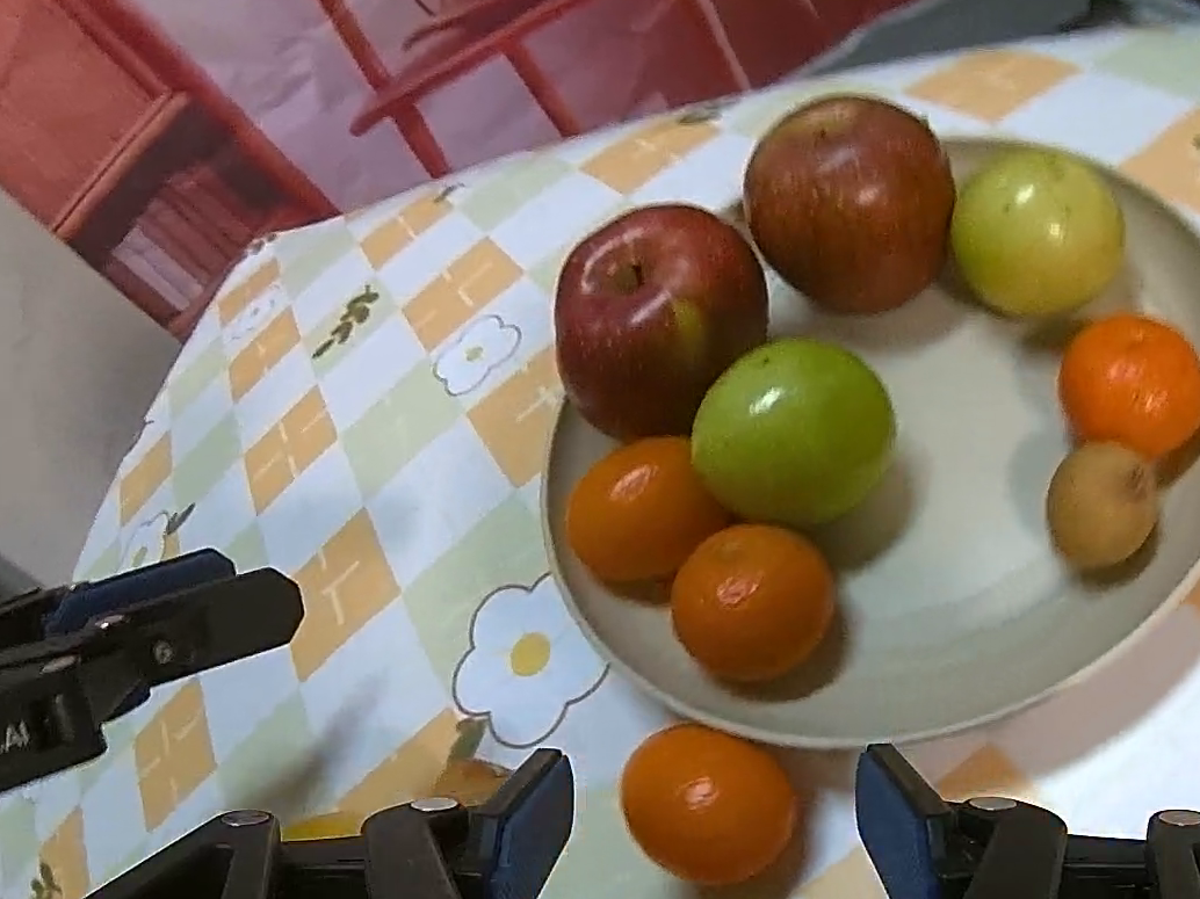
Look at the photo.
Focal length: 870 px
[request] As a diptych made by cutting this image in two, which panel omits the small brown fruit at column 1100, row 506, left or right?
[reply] left
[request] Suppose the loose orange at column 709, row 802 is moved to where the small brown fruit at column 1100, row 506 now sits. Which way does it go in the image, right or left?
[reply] right
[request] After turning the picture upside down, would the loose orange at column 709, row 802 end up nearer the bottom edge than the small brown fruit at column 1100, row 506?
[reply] no
